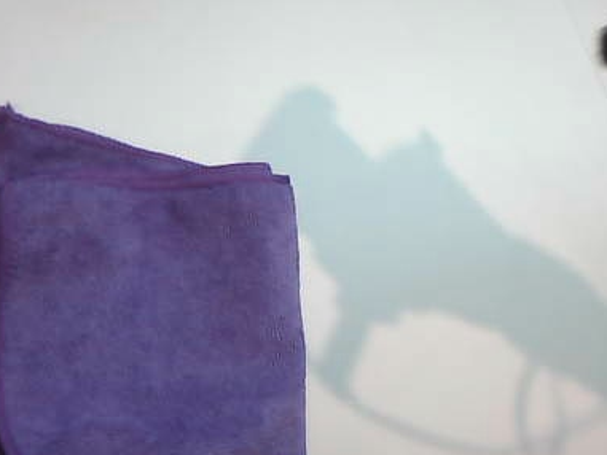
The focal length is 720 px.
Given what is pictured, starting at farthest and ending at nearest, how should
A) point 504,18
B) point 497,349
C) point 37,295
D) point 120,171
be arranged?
point 504,18
point 497,349
point 120,171
point 37,295

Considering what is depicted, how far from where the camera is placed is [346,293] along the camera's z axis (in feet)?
1.312

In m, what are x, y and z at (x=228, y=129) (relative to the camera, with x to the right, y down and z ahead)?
(-0.041, -0.054, 0.406)

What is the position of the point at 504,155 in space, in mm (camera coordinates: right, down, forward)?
(144, -52, 509)

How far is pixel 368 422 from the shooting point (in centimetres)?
37.6

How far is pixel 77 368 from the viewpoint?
30.8cm

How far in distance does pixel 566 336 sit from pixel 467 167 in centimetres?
13.0

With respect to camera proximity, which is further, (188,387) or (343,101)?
(343,101)

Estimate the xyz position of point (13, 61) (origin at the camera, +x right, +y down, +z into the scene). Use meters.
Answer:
(-0.138, -0.080, 0.363)

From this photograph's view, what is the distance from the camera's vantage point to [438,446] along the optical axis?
38.9cm

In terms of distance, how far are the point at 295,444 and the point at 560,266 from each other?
0.252m

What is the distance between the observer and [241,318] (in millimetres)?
345

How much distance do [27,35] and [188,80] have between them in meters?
0.081

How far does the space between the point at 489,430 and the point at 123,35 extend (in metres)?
0.299

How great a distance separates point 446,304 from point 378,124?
0.404 feet

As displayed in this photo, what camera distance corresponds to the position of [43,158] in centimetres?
34.1

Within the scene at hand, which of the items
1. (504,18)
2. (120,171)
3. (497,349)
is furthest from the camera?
(504,18)

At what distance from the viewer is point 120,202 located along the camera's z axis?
13.31 inches

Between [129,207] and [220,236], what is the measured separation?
43 mm

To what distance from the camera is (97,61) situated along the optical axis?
0.384m

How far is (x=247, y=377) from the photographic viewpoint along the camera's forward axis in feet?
1.095

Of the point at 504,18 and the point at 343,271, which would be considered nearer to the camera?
the point at 343,271

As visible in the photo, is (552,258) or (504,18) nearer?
(552,258)
